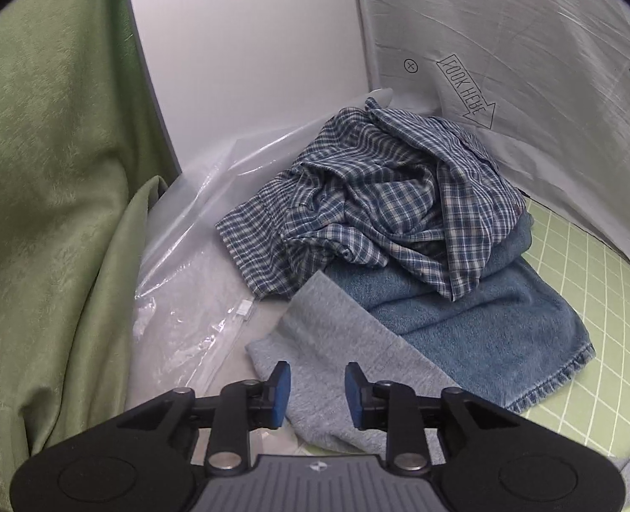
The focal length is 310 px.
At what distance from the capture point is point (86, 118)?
24.4 centimetres

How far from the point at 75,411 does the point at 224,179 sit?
0.27 metres

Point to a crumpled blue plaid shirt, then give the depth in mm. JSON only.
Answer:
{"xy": [372, 199], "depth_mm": 258}

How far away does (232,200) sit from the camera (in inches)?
13.40

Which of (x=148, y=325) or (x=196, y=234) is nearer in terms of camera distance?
(x=148, y=325)

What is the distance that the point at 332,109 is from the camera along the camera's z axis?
1.498ft

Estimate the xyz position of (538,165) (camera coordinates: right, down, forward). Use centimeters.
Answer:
(35.6, -15.8, 39.8)

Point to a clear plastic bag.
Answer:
(191, 292)

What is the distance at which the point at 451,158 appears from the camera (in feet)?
0.74

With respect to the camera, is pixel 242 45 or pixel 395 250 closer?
pixel 395 250

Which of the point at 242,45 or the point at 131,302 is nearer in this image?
the point at 131,302

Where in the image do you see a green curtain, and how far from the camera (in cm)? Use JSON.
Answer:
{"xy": [57, 199], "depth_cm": 24.3}

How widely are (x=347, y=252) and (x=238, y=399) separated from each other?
0.15 metres

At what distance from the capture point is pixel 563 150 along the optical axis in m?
0.36

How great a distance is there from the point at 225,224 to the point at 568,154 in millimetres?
506

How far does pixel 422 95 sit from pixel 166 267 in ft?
1.57

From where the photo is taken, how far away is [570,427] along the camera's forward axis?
17.2cm

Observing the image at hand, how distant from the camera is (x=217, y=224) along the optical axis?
1.063ft

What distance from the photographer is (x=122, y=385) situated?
0.646ft

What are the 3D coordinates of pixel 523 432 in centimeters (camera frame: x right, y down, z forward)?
(5.3, 4.2, 5.6)
